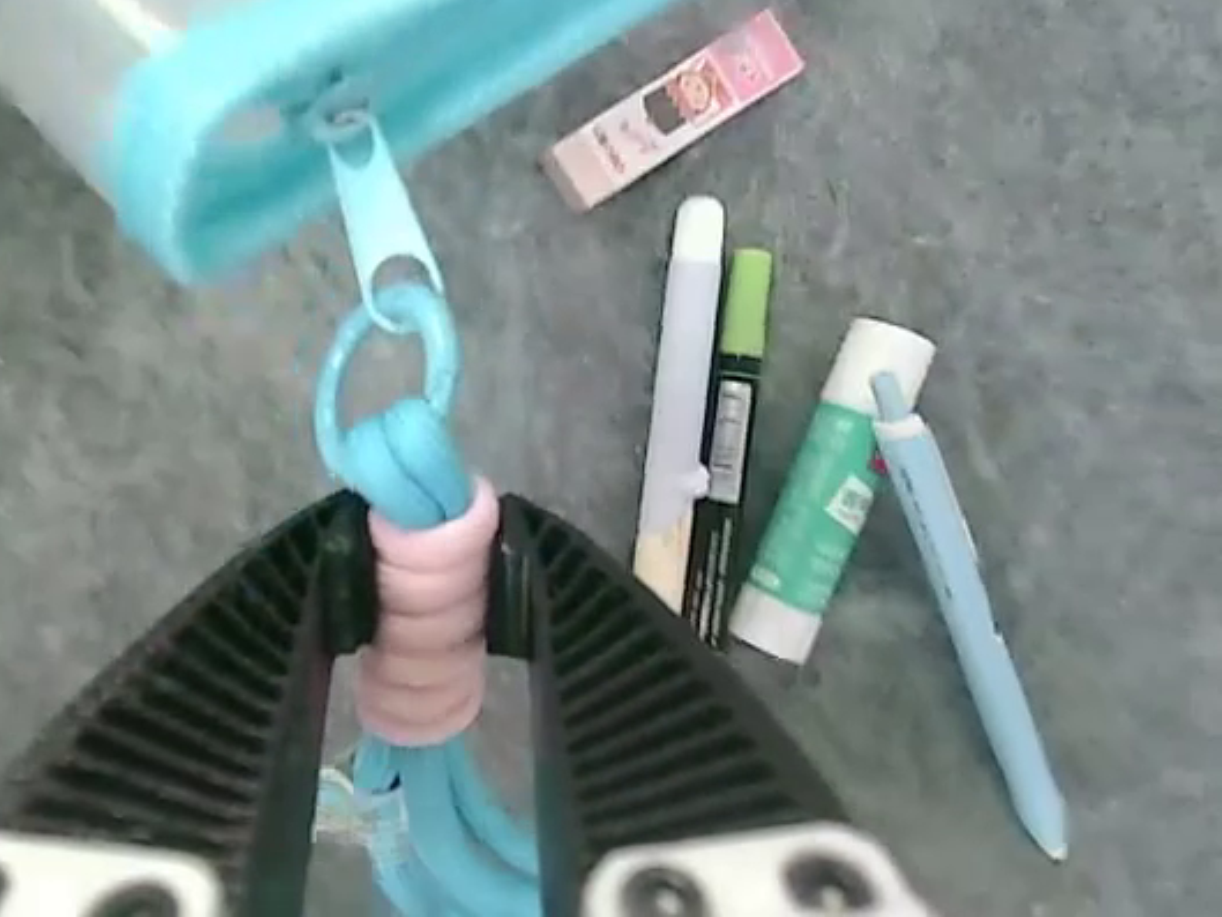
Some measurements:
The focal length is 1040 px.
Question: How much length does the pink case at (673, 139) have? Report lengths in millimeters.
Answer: 62 millimeters

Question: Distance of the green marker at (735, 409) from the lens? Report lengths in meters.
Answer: 0.247 meters

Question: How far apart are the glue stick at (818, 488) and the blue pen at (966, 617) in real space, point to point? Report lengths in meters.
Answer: 0.049 meters

